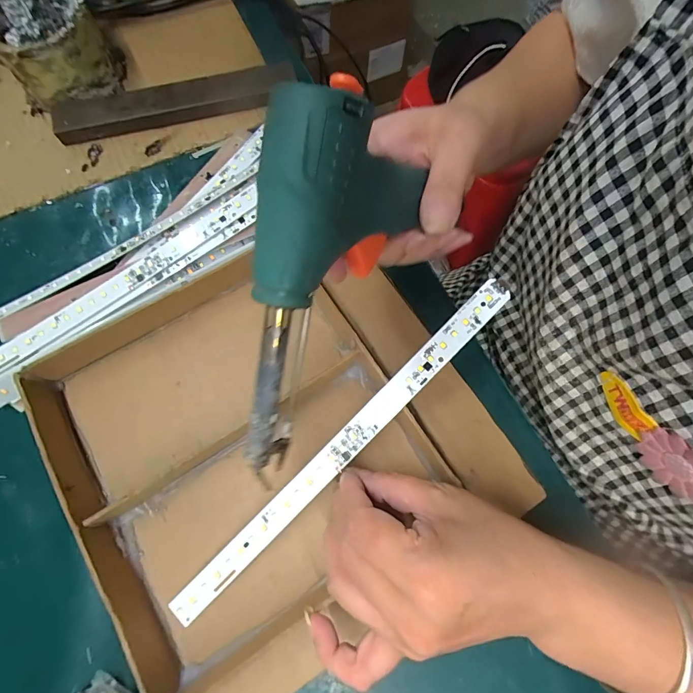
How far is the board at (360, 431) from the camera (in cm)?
24.4
